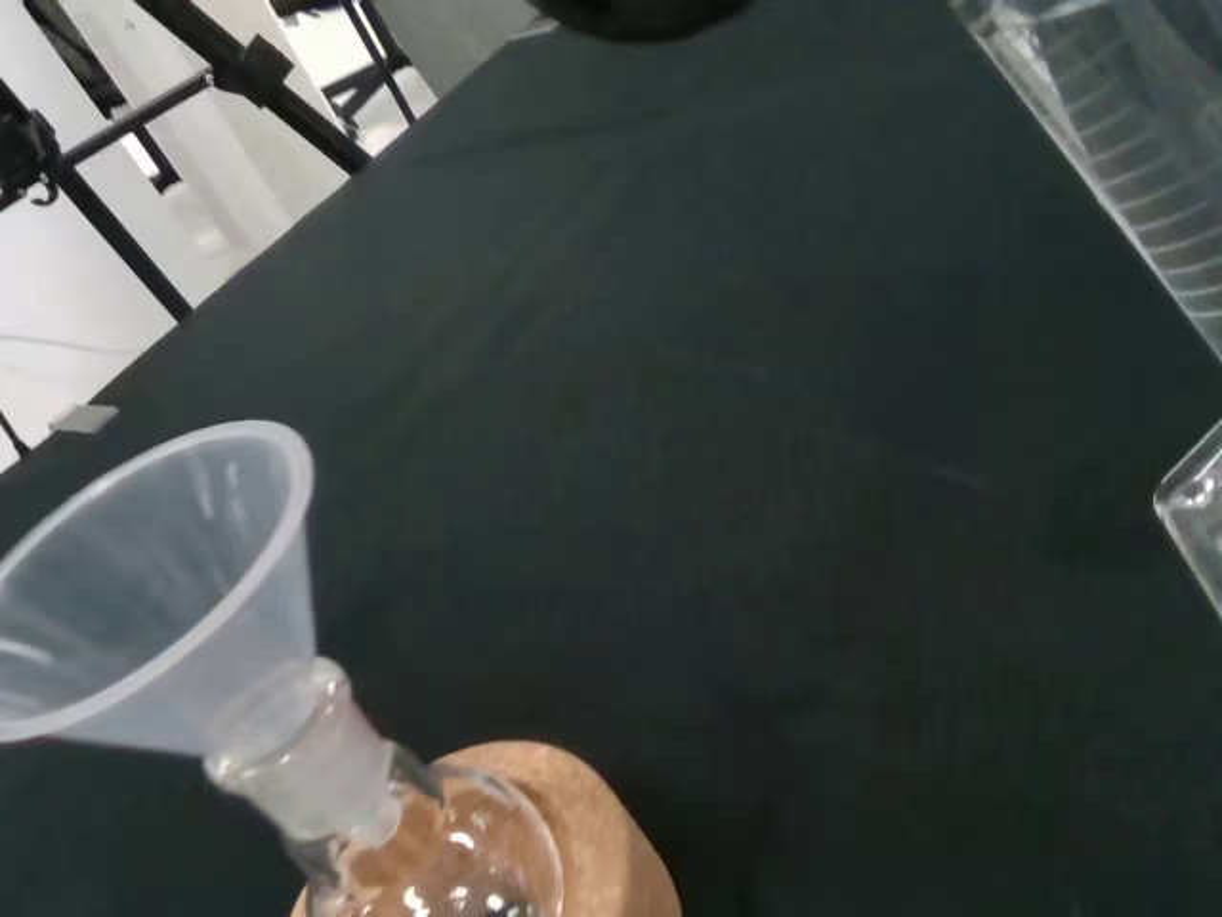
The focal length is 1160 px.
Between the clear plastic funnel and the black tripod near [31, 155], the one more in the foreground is the clear plastic funnel.
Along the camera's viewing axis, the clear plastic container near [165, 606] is 0.204 metres out.
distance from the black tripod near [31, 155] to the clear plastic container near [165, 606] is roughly 0.683 metres
